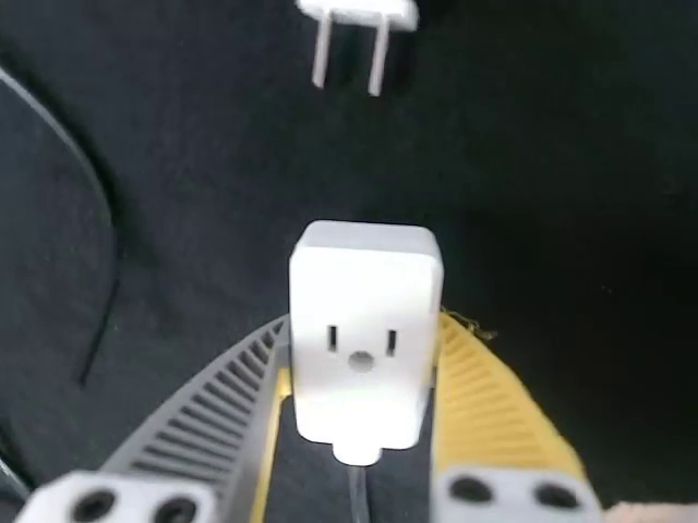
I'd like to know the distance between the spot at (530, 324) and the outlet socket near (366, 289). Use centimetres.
Around 4.9 centimetres

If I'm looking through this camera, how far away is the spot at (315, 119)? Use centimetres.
Around 12.6 centimetres

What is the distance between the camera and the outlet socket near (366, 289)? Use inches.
Around 4.1 inches

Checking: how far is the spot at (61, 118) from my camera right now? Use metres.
Around 0.144 metres

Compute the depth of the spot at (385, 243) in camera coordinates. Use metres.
Around 0.104 metres

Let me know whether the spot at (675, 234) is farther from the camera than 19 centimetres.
No

